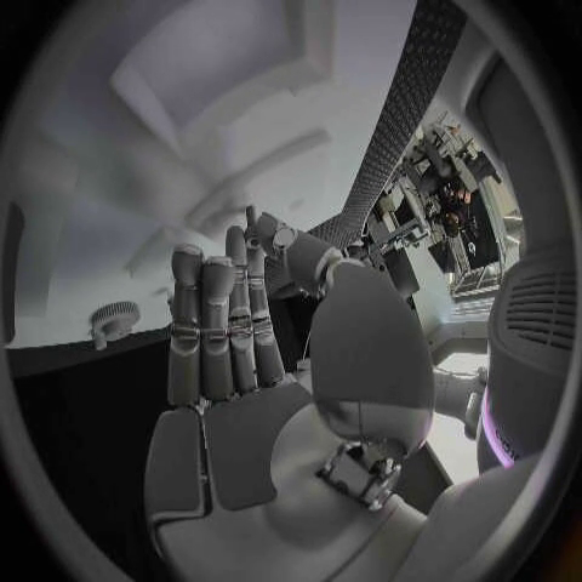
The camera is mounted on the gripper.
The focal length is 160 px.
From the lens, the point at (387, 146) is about 131 millimeters away.
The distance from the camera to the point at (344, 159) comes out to 124 millimeters.
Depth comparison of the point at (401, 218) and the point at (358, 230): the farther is the point at (401, 218).
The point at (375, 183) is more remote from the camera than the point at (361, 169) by 52 millimeters.
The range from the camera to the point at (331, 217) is 244 millimeters.
